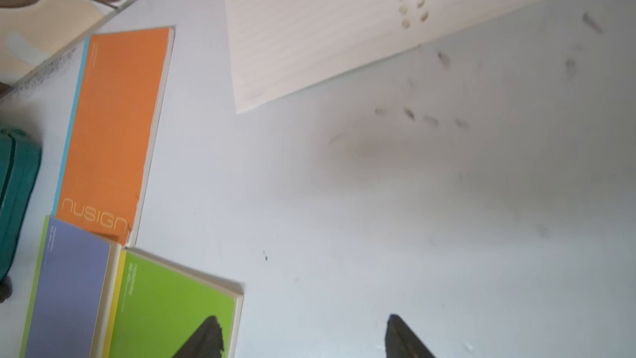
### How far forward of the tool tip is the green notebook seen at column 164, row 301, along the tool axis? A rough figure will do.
Around 10 cm

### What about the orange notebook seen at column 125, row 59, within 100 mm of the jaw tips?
No

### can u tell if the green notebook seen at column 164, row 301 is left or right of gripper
Left

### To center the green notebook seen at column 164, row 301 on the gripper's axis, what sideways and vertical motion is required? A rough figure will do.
12 cm left / 10 cm down

